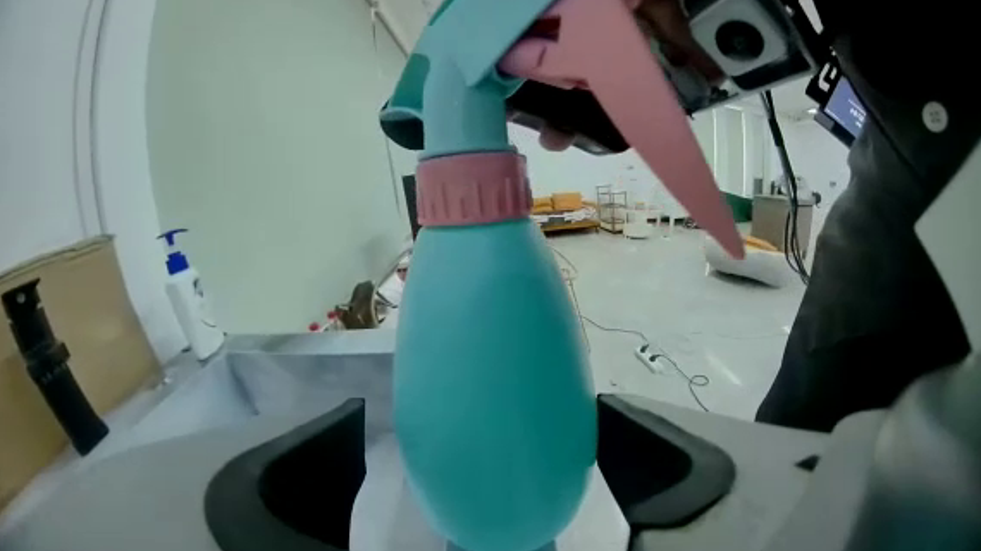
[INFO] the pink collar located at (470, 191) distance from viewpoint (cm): 5
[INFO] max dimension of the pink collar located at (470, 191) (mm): 26
